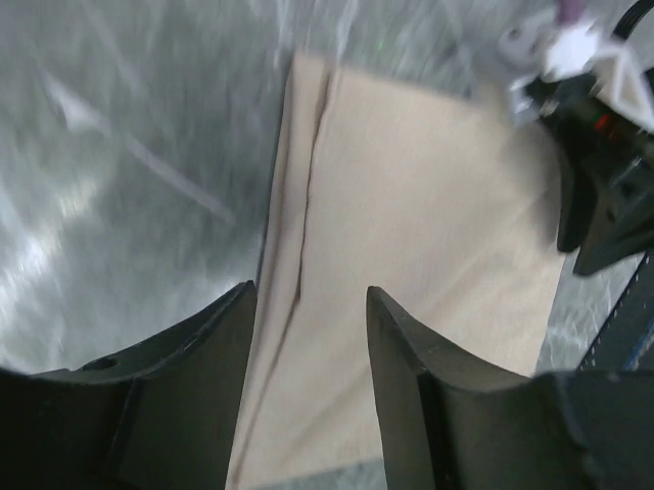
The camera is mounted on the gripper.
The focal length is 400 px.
I want to know how far point (51, 197) is from the camera. Tell me briefly. Answer: It's 17.4 centimetres away.
What depth does the camera see point (35, 279) at? Tell me briefly. Answer: It's 17.7 centimetres away.
Which is farther from the spot the photo was taken from, point (192, 228) or point (497, 154)? Tell me briefly. Answer: Point (497, 154) is more distant.
From where this photo was taken, how far away is point (629, 208)? Tell me briefly. Answer: 20.7 centimetres, roughly.
Tell me the distance between the camera and point (229, 160). Tell me briefly. Answer: That's 20.3 centimetres.
Tell me how far it is between point (629, 208) and point (229, 160). Tell me briefly. Answer: Estimated: 20.9 centimetres.
How far does the camera sit from point (529, 157)? Tell me briefly. Answer: I'd say 29.0 centimetres.
